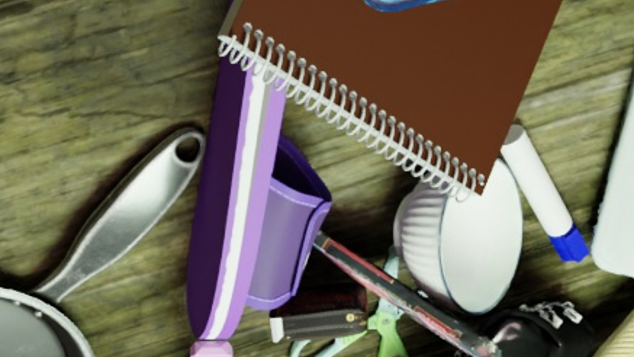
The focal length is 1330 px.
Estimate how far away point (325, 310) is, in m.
0.973
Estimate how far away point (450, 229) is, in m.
0.961
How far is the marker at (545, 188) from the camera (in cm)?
103.2
